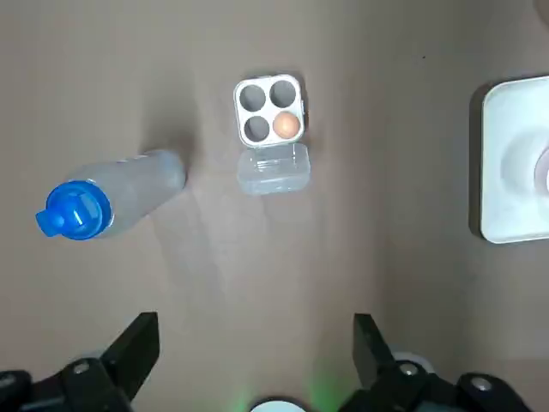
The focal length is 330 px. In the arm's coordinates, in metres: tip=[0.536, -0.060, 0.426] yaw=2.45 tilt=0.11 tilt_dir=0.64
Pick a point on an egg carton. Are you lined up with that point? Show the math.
Egg carton: at (262, 98)
Spot straight below the gripper: (281, 182)
Offset right in the image ≈ -0.030 m
Offset up in the image ≈ 0.135 m
Image right, in the arm's axes = (cos(yaw), sin(yaw)) = (cos(2.45), sin(2.45)) = (-0.770, 0.638)
Image up, in the arm's axes = (-sin(yaw), cos(yaw)) = (-0.638, -0.770)
Move = offset right × image right + offset up × image up = -0.030 × (-0.770, 0.638) + 0.135 × (-0.638, -0.770) = (-0.063, -0.123) m
Target = tip + move = (0.536, -0.060) + (-0.063, -0.123) = (0.473, -0.183) m
Distance to move = √((-0.063)² + (-0.123)²) = 0.138 m
Lined up (within 0.02 m)? 0.138 ≥ 0.02, so no
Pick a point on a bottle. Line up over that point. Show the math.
Bottle: at (104, 197)
Spot straight below the gripper: (281, 182)
Offset right in the image ≈ -0.179 m
Offset up in the image ≈ 0.019 m (measured parallel to the ground, though from here the point appears below the landing spot)
Image right, in the arm's axes = (cos(yaw), sin(yaw)) = (cos(2.45), sin(2.45)) = (-0.770, 0.638)
Image up, in the arm's axes = (-sin(yaw), cos(yaw)) = (-0.638, -0.770)
Move = offset right × image right + offset up × image up = -0.179 × (-0.770, 0.638) + 0.019 × (-0.638, -0.770) = (0.126, -0.129) m
Target = tip + move = (0.536, -0.060) + (0.126, -0.129) = (0.662, -0.189) m
Distance to move = √(0.126² + (-0.129)²) = 0.180 m
Lined up already (within 0.02 m)? 0.180 ≥ 0.02, so no
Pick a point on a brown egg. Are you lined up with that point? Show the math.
Brown egg: at (286, 124)
Spot straight below the gripper: (281, 182)
Offset right in the image ≈ 0.010 m
Offset up in the image ≈ 0.095 m
Image right, in the arm's axes = (cos(yaw), sin(yaw)) = (cos(2.45), sin(2.45)) = (-0.770, 0.638)
Image up, in the arm's axes = (-sin(yaw), cos(yaw)) = (-0.638, -0.770)
Move = offset right × image right + offset up × image up = 0.010 × (-0.770, 0.638) + 0.095 × (-0.638, -0.770) = (-0.068, -0.067) m
Target = tip + move = (0.536, -0.060) + (-0.068, -0.067) = (0.468, -0.127) m
Distance to move = √((-0.068)² + (-0.067)²) = 0.095 m
Lined up (within 0.02 m)? 0.095 ≥ 0.02, so no
